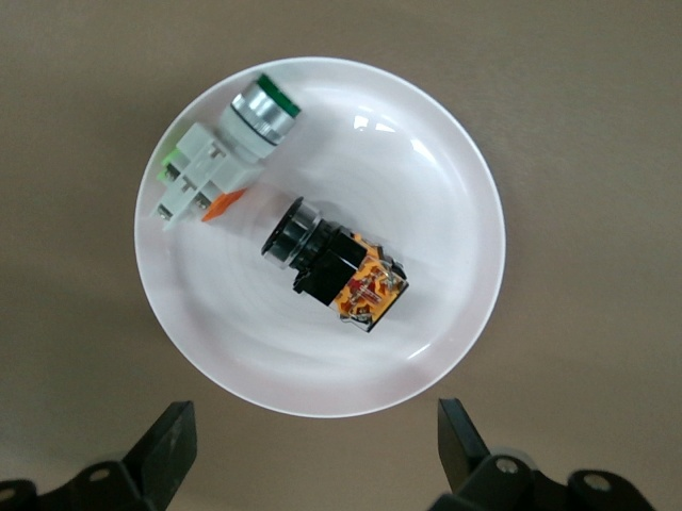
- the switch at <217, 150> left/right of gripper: Left.
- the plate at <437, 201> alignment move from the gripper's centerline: 0.058 m to the right, 0.082 m up.
